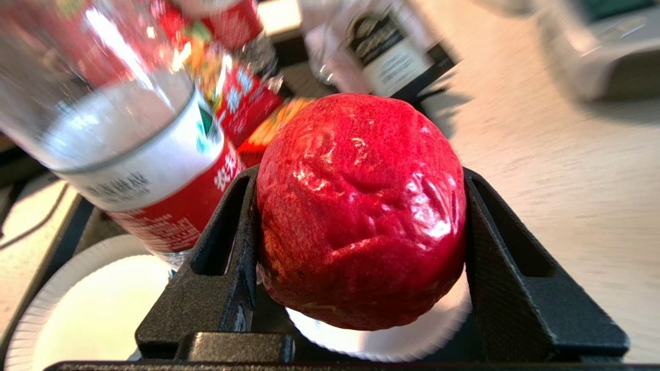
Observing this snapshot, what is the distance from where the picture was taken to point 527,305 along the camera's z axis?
66 millimetres

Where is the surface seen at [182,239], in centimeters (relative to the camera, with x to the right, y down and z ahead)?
(-7.4, 2.7, 16.6)

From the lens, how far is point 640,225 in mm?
182

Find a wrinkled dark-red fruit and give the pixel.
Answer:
[361, 206]

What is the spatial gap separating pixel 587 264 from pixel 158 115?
22.2cm

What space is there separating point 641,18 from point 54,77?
1.083ft

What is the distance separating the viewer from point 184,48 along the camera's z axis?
24.1cm

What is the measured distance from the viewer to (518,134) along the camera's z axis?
0.802ft

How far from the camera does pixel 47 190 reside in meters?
0.35

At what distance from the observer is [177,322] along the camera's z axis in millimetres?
63

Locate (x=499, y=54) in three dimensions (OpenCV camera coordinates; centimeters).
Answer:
(15.8, -12.3, 31.0)

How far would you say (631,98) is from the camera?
0.23m

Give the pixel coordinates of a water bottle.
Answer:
(134, 155)

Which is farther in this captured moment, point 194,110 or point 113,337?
point 113,337

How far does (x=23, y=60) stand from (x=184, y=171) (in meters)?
0.06

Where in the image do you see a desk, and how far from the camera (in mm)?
(557, 170), 217 mm

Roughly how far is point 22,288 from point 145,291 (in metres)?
0.12

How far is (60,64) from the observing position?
0.355 feet

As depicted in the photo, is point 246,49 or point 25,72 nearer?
point 25,72

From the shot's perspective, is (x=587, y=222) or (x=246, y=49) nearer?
(x=587, y=222)
